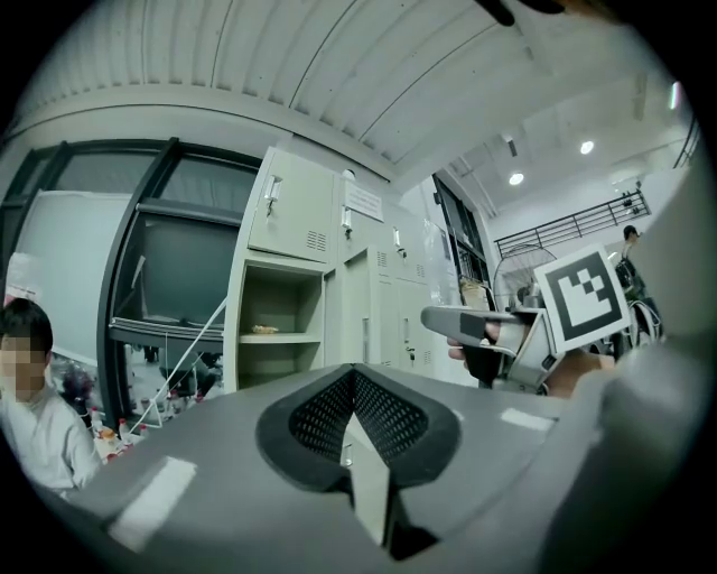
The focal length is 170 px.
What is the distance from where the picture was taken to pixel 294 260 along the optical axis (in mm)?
498

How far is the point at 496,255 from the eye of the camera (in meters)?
5.09

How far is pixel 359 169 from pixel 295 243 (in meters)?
1.43

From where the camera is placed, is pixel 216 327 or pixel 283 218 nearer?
pixel 283 218

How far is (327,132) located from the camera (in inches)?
46.97

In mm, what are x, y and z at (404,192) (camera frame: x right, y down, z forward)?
(569, -1098, 1785)

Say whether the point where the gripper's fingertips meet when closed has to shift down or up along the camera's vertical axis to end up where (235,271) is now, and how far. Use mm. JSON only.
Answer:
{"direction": "up", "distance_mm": 92}

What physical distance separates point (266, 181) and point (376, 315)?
0.55m

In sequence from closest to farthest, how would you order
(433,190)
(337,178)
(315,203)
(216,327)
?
1. (315,203)
2. (337,178)
3. (216,327)
4. (433,190)

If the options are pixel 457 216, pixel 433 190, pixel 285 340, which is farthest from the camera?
pixel 457 216

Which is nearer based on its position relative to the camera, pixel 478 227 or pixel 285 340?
pixel 285 340

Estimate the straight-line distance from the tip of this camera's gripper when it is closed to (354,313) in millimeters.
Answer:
268

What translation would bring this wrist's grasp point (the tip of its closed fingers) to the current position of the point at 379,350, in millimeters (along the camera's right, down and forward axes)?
(35, 65, 189)

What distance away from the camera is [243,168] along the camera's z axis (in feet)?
3.89

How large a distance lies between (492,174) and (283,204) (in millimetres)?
6348

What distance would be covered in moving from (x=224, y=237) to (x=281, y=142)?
2.761 feet

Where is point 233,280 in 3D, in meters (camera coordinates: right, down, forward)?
(-0.322, -0.014, 0.388)

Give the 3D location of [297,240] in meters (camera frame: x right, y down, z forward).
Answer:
(-0.184, -0.144, 0.506)

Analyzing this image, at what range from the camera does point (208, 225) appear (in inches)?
36.74

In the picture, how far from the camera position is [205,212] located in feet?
2.85

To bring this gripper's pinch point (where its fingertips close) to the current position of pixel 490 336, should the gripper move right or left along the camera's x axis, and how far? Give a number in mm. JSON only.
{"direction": "right", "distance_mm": 113}

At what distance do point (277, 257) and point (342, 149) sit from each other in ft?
4.77

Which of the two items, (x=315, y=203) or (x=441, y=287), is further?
(x=441, y=287)

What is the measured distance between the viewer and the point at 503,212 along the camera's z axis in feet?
16.23

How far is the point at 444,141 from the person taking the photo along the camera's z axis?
3.692 feet

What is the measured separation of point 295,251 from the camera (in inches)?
19.52

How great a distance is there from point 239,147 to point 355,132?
1071 millimetres
